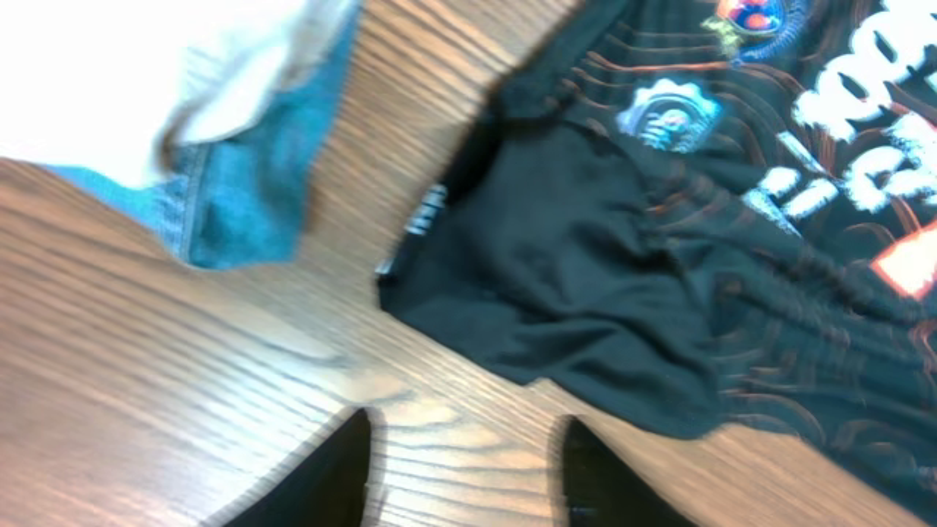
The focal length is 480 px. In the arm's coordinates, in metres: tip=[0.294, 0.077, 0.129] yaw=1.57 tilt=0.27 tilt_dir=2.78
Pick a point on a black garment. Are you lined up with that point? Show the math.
Black garment: at (652, 243)
Going straight down, the gripper lands at: (440, 278)
Offset right in the image ≈ 0.104 m
Offset up in the image ≈ 0.017 m
Image right, in the arm's axes = (cos(yaw), sin(yaw)) = (cos(1.57), sin(1.57)) = (0.001, 1.000)
Image up, in the arm's axes = (-sin(yaw), cos(yaw)) = (-1.000, 0.001)
Move = offset right × image right + offset up × image up = 0.104 × (0.001, 1.000) + 0.017 × (-1.000, 0.001) = (-0.017, 0.104) m
Target = tip + move = (0.294, 0.077) + (-0.017, 0.104) = (0.277, 0.181) m
Distance to move = √((-0.017)² + 0.104²) = 0.105 m
Lined up (within 0.02 m)? 0.105 ≥ 0.02, so no
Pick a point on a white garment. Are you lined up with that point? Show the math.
White garment: at (135, 75)
Going straight down, the gripper lands at: (440, 278)
Offset right in the image ≈ -0.077 m
Offset up in the image ≈ 0.074 m
Image right, in the arm's axes = (cos(yaw), sin(yaw)) = (cos(1.57), sin(1.57)) = (0.001, 1.000)
Image up, in the arm's axes = (-sin(yaw), cos(yaw)) = (-1.000, 0.001)
Move = offset right × image right + offset up × image up = -0.077 × (0.001, 1.000) + 0.074 × (-1.000, 0.001) = (-0.074, -0.077) m
Target = tip + move = (0.294, 0.077) + (-0.074, -0.077) = (0.220, 0.000) m
Distance to move = √((-0.074)² + (-0.077)²) = 0.107 m
Lined up (within 0.02 m)? 0.107 ≥ 0.02, so no
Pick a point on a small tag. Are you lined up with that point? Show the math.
Small tag: at (905, 264)
Going straight down, the gripper lands at: (440, 278)
Offset right in the image ≈ 0.247 m
Offset up in the image ≈ 0.005 m
Image right, in the arm's axes = (cos(yaw), sin(yaw)) = (cos(1.57), sin(1.57)) = (0.001, 1.000)
Image up, in the arm's axes = (-sin(yaw), cos(yaw)) = (-1.000, 0.001)
Move = offset right × image right + offset up × image up = 0.247 × (0.001, 1.000) + 0.005 × (-1.000, 0.001) = (-0.005, 0.247) m
Target = tip + move = (0.294, 0.077) + (-0.005, 0.247) = (0.289, 0.324) m
Distance to move = √((-0.005)² + 0.247²) = 0.247 m
Lined up (within 0.02 m)? 0.247 ≥ 0.02, so no
